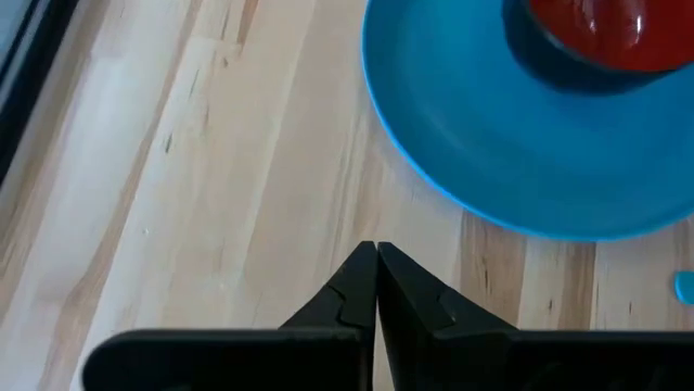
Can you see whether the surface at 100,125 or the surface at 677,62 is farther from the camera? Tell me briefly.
The surface at 100,125, by depth.
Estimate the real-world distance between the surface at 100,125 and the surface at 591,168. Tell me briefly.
Just about 33.5 centimetres.
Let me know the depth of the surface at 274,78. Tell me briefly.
Roughly 24.8 centimetres.
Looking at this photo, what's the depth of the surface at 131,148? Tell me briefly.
Around 23.9 centimetres.
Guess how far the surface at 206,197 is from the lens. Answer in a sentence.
Its depth is about 23.1 centimetres.
